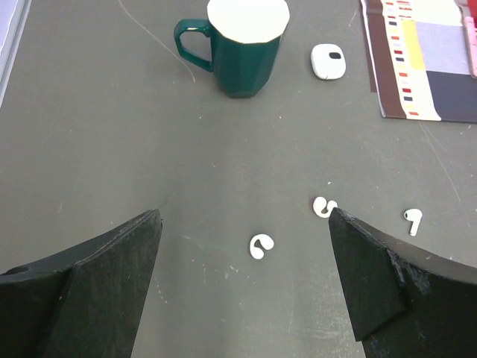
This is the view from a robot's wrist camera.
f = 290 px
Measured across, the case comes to 2 inches.
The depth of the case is 16 inches.
